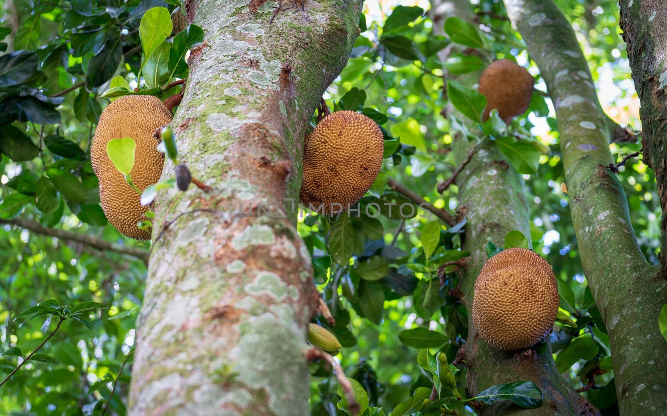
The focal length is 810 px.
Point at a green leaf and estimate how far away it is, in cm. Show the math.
Location: (513, 394)
Edges: (473, 397), (542, 394)
Apparent size = √((542 − 473)² + (397 − 394)²) = 69 px
Actual size ≈ 16.1 cm
Depth = focal length × actual size / apparent size = 810 × 16.1 / 69 = 189.0 cm
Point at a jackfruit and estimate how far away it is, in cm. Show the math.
Location: (145, 163)
Edges: (121, 232), (135, 95)
Apparent size = √((135 − 121)² + (232 − 95)²) = 138 px
Actual size ≈ 31.3 cm
Depth = focal length × actual size / apparent size = 810 × 31.3 / 138 = 183.7 cm
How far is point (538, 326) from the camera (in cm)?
198.5
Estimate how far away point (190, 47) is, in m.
1.904
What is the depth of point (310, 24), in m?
1.944
